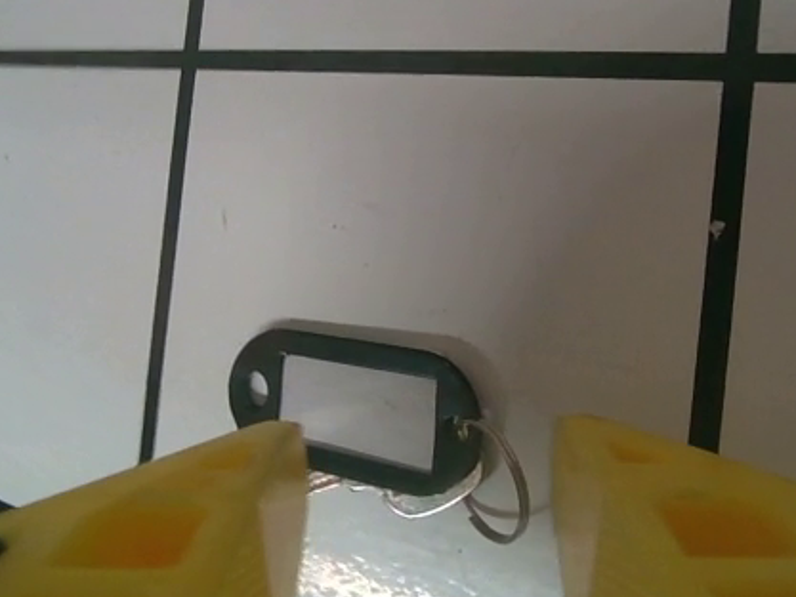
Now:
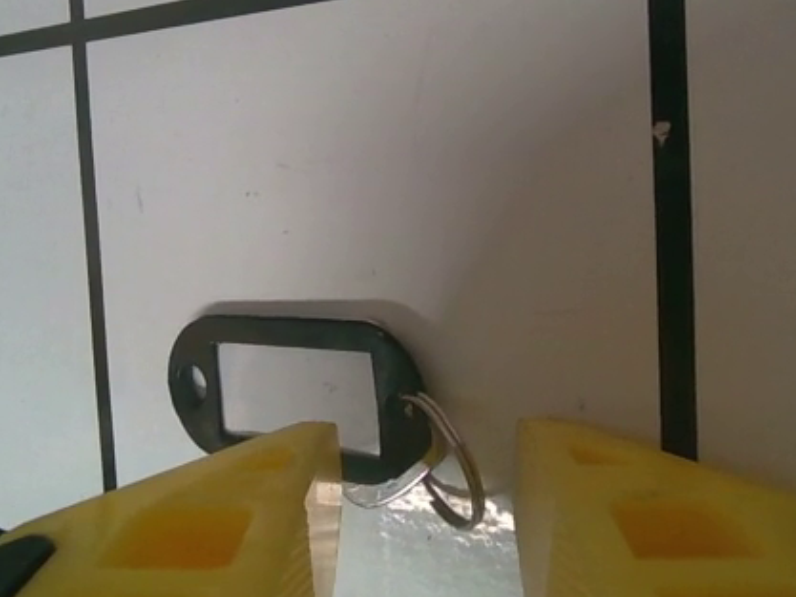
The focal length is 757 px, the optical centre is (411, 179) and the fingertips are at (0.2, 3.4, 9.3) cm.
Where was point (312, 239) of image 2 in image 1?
[390, 274]
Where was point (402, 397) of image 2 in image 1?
[459, 421]
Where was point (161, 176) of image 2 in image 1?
[250, 199]
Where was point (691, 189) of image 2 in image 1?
[736, 279]
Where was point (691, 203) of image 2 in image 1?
[734, 290]
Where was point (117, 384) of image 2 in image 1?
[169, 381]
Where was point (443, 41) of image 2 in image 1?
[535, 125]
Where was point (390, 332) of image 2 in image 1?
[454, 364]
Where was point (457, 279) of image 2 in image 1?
[521, 325]
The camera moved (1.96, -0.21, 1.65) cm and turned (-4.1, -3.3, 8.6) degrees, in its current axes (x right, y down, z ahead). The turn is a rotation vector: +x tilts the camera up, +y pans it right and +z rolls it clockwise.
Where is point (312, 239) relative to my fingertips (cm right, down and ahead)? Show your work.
In image 1: (390, 274)
Lens distortion: small
Without the rotation = (390, 274) rotated by (4.1, 3.3, -8.6) degrees = (444, 218)
Shift in x = 444 - 312 = 132 px
Pixels from centre = 444 - 411 = 33 px
Depth = (focal length * move right - pixels from centre * move ahead) / shift = (757 * 1.96 - 33 * 1.65) / 132 = (1483.72 - 54.45) / 132 = 1429.27 / 132 = 10.8 cm
Right of the camera = (x - centre x) * depth / focal length = (312 - 411) * 10.8 / 757 = -1.4 cm
Down from the camera = (y - centre y) * depth / focal length = (239 - 179) * 10.8 / 757 = 0.9 cm
Offset = (right, down, depth) - fingertips = (-1.4, 0.9, 10.8) - (0.2, 3.4, 9.3) = (-1.6, -2.5, 1.5) cm
Between the fingers? no
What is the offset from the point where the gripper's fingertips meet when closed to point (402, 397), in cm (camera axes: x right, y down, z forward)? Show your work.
In image 1: (459, 421)
Lens distortion: small
Without the rotation = (459, 421) rotated by (4.1, 3.3, -8.6) degrees = (533, 351)
Shift in x = 533 - 402 = 131 px
Pixels from centre = 533 - 411 = 122 px
Depth = (focal length * move right - pixels from centre * move ahead) / shift = (757 * 1.96 - 122 * 1.65) / 131 = (1483.72 - 201.3) / 131 = 1282.42 / 131 = 9.8 cm
Right of the camera = (x - centre x) * depth / focal length = (402 - 411) * 9.8 / 757 = -0.1 cm
Down from the camera = (y - centre y) * depth / focal length = (397 - 179) * 9.8 / 757 = 2.8 cm
Offset = (right, down, depth) - fingertips = (-0.1, 2.8, 9.8) - (0.2, 3.4, 9.3) = (-0.3, -0.6, 0.5) cm
Between the fingers? maybe
